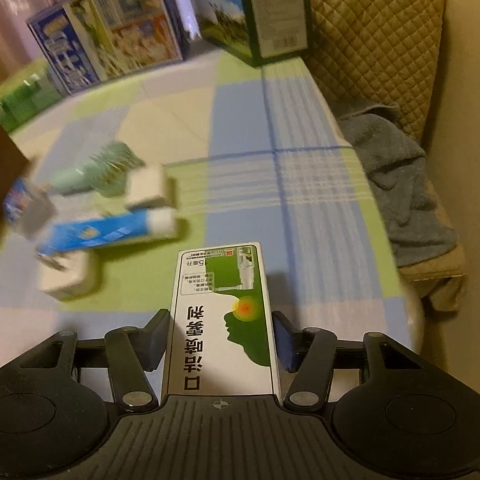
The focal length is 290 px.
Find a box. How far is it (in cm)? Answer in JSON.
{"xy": [221, 348], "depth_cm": 11.8}
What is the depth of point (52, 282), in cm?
24.1
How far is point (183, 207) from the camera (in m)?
0.288
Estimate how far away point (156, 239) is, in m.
0.258
